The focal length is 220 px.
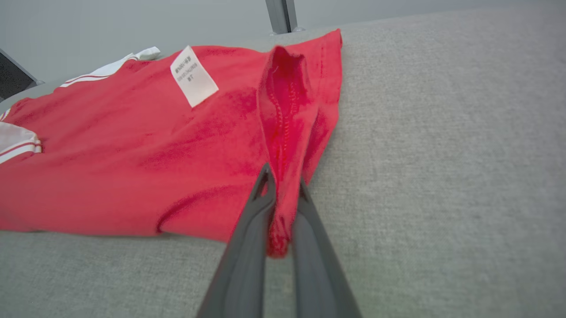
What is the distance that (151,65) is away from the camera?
0.833 ft

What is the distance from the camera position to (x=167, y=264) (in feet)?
0.383

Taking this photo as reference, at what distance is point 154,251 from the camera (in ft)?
0.400

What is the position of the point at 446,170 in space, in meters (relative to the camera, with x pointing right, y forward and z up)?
(0.092, 0.116, -0.007)

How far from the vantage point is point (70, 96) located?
0.879 ft

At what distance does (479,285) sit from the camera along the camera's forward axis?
0.283 ft

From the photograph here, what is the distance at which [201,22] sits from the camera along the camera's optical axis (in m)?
0.542

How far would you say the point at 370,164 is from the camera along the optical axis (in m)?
0.127

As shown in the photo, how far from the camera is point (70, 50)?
665 mm

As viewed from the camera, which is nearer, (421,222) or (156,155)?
(421,222)

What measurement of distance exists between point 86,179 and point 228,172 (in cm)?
11.7

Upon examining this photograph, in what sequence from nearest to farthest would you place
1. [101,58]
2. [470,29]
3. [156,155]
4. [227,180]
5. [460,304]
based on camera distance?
1. [460,304]
2. [227,180]
3. [156,155]
4. [470,29]
5. [101,58]

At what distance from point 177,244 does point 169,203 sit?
0.024m

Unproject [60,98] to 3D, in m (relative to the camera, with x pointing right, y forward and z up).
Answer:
(-0.288, 0.269, 0.077)

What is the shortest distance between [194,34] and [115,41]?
10.40 inches

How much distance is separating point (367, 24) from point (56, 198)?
33.7 cm

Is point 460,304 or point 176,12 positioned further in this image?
point 176,12
